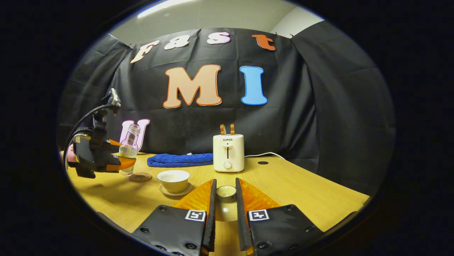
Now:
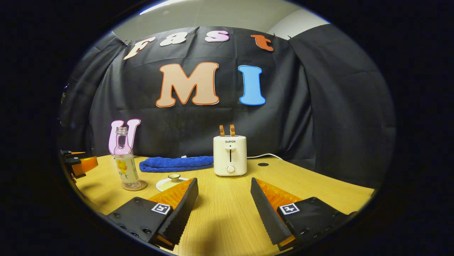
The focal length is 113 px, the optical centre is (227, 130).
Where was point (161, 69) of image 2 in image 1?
[166, 72]
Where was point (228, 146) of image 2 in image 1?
[226, 144]
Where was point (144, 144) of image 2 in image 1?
[153, 142]
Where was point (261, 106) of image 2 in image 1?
[263, 105]
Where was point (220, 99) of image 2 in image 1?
[223, 99]
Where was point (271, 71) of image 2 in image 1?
[273, 71]
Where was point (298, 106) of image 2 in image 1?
[300, 105]
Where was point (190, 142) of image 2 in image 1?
[196, 140]
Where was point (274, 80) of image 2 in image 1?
[276, 80]
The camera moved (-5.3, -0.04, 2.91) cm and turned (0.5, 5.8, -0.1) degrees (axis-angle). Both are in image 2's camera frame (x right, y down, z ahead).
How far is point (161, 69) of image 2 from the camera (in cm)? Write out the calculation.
In image 1: (166, 72)
Lens distortion: too large to triangulate
Depth by eye ≈ 58.9 cm
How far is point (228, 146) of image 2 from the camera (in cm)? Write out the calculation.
In image 1: (226, 144)
Lens distortion: small
With the camera's turn undone = (226, 144) rotated by (-0.5, -5.8, 0.1) degrees = (214, 145)
Disparity in x = 214 − 228 = -14 px
Pixels from centre = 214 − 227 = -13 px
Depth = (focal length × move right − pixels from centre × move ahead) / disparity = (113 × (-5.3) − (-13) × 2.91) / (-14) = (-598.9 − (-37.83)) / (-14) = -561.07 / (-14) = 40.1 cm
